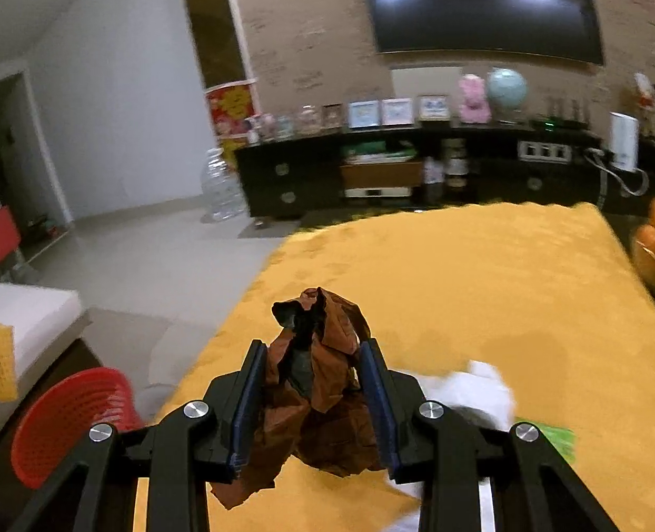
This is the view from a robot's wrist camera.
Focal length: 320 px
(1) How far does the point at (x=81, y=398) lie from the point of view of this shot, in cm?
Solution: 34.0 cm
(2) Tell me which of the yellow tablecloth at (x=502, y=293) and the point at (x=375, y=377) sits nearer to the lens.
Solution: the point at (x=375, y=377)
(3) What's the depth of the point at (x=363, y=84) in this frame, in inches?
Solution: 60.1 in
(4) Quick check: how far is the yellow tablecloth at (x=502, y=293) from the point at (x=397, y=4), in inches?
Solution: 58.1 in
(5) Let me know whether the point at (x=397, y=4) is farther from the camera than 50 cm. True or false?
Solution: true
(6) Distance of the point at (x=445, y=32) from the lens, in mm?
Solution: 1160 mm
